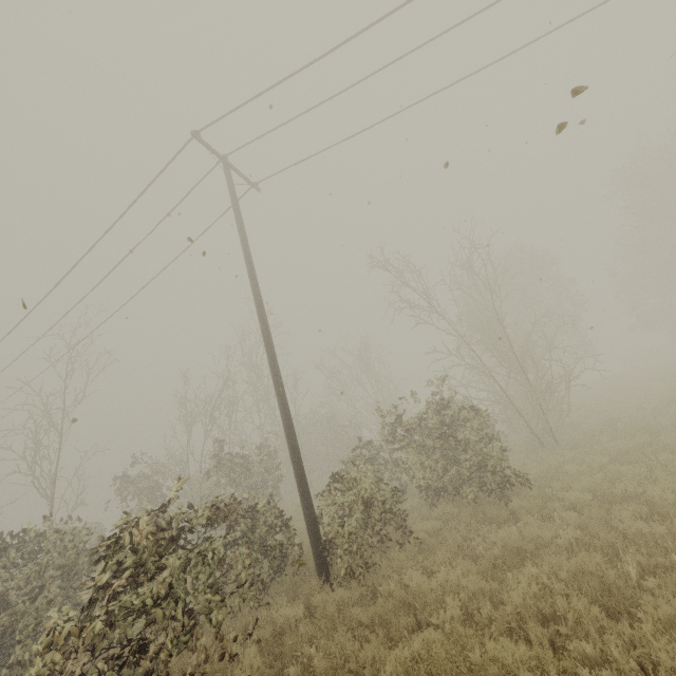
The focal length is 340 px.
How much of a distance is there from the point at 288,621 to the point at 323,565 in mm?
1324

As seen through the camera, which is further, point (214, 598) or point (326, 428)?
point (326, 428)

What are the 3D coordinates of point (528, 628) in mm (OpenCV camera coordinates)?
(2534, 3867, 4492)

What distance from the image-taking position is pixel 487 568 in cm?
597

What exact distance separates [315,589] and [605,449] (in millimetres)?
9979

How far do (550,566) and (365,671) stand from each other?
3112 mm

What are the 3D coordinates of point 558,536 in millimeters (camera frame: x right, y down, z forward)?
(4266, 3836, 6547)

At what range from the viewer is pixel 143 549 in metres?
5.14

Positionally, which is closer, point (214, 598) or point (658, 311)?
point (214, 598)

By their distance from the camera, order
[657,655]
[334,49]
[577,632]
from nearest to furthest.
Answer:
1. [657,655]
2. [577,632]
3. [334,49]

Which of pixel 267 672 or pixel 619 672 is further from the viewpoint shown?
pixel 267 672

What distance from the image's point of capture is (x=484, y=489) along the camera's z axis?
10000 mm

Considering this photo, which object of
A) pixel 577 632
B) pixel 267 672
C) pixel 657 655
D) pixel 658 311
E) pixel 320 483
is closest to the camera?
pixel 657 655

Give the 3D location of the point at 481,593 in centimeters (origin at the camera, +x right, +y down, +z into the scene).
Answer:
(227, 404, 536)

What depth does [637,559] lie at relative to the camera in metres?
4.95

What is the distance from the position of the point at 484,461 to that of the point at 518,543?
369 cm

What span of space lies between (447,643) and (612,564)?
3.28 m

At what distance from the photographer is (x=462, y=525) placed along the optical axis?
802cm

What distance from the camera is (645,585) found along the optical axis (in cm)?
422

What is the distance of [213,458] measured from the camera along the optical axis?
1528 centimetres

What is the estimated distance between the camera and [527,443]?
49.6 ft

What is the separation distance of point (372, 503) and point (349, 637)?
3.19 meters

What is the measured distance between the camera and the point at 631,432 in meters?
11.4
